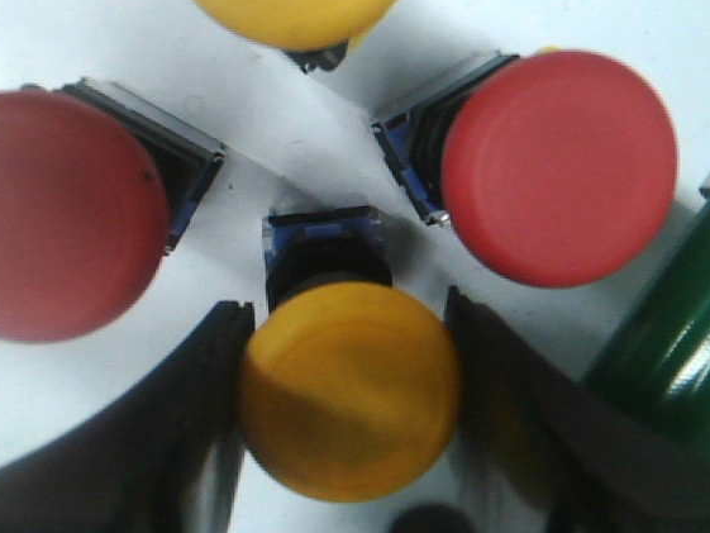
In reality, the yellow button at x=351, y=390 is 3.7 cm wide.
The distance of the yellow button at x=351, y=390 from the green button at x=678, y=356 is about 6.2 cm.
Of the red button at x=46, y=213 and the green button at x=678, y=356, the one farther from the camera is the green button.
